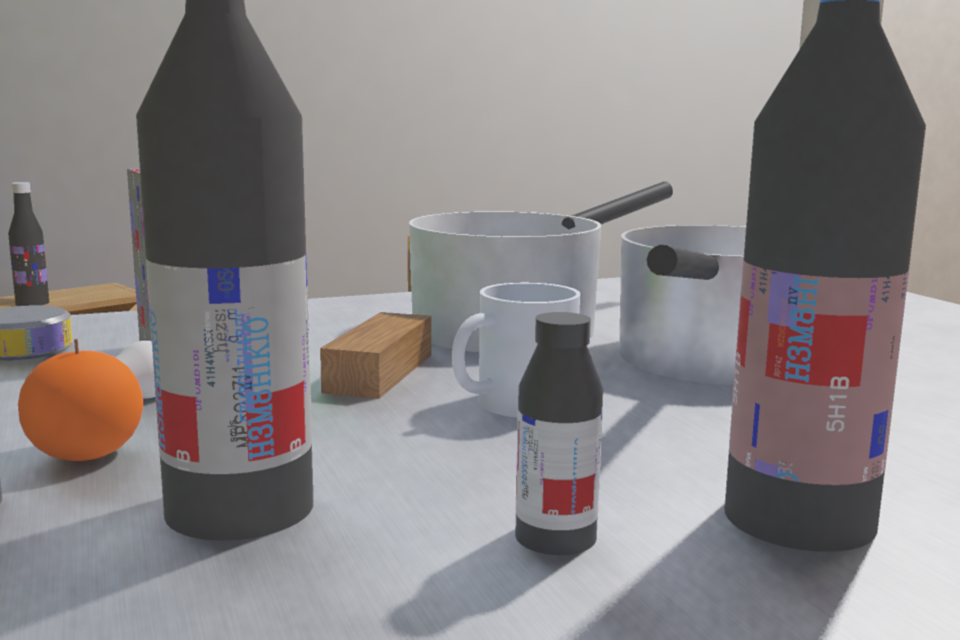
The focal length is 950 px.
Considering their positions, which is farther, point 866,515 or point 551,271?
point 551,271

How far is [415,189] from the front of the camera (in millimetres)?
3173

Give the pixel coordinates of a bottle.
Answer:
(824, 288)

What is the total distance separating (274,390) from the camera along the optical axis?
525mm

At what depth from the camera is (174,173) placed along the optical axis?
0.488 metres

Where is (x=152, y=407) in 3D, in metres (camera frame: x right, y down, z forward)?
(-0.260, 0.070, 0.755)

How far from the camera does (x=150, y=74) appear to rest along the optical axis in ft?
10.205

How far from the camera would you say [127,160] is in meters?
3.177

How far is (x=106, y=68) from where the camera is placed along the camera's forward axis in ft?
10.203

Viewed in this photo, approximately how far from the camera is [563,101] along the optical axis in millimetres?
3094

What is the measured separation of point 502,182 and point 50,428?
2.627m

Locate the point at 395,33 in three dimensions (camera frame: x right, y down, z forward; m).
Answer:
(-0.272, -0.923, 3.059)

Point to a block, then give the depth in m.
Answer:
[375,354], 0.776 m

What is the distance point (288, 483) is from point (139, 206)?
16.49 inches

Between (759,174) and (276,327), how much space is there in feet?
0.905

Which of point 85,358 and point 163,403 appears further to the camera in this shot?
point 85,358

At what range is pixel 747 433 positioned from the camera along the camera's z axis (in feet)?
1.775

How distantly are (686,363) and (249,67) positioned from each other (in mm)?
491

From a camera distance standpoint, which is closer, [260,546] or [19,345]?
[260,546]
